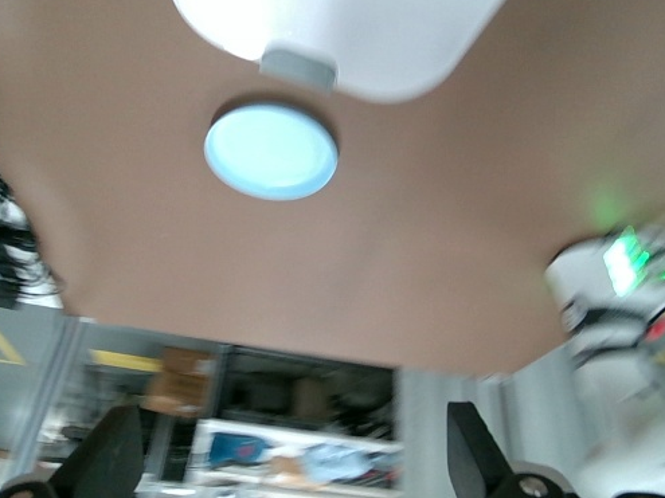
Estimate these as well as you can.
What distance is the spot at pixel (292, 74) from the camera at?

Looks like 0.436 m.

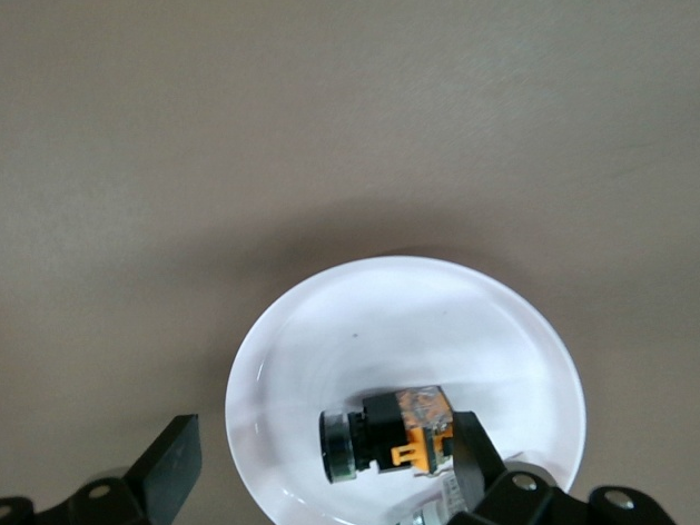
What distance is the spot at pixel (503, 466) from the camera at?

Looks like 0.115 m.

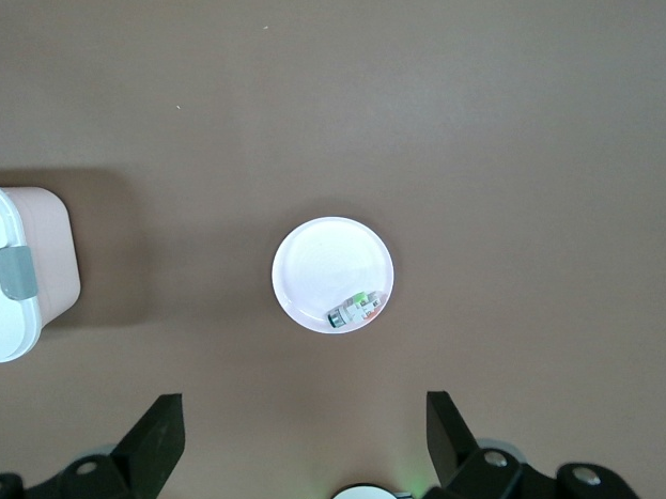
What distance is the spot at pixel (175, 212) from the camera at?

Looks like 0.632 m.

